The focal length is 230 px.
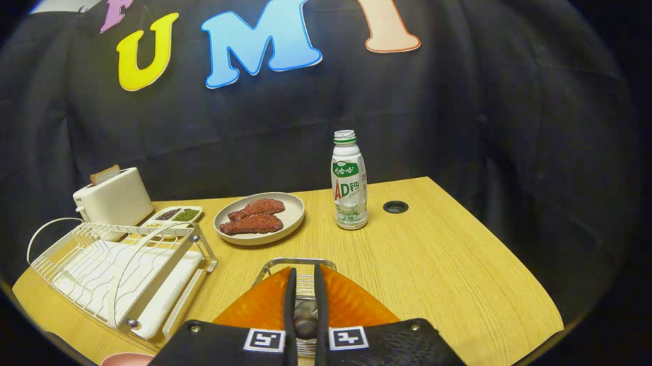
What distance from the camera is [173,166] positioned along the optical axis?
0.632 metres

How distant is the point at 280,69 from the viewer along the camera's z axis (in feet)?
1.786

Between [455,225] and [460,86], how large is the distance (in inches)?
19.15

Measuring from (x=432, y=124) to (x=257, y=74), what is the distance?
520 mm

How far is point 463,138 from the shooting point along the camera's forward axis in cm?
61.8

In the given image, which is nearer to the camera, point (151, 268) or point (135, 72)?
point (151, 268)

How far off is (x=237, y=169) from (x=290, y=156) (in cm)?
16.6

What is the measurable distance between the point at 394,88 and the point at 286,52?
0.318 metres

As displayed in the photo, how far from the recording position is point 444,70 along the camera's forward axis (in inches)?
21.34

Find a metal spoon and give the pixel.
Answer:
[305, 321]

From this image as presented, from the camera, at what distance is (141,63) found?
49.6 centimetres

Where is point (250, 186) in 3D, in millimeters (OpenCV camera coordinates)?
(-222, 12, 661)

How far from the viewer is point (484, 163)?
646 mm

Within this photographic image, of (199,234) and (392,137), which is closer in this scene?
(199,234)

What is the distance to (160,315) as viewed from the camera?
18.7 cm

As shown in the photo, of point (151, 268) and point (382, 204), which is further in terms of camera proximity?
point (382, 204)

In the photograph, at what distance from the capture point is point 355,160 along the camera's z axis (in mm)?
379

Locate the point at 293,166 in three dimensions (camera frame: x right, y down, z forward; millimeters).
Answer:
(-89, -53, 642)
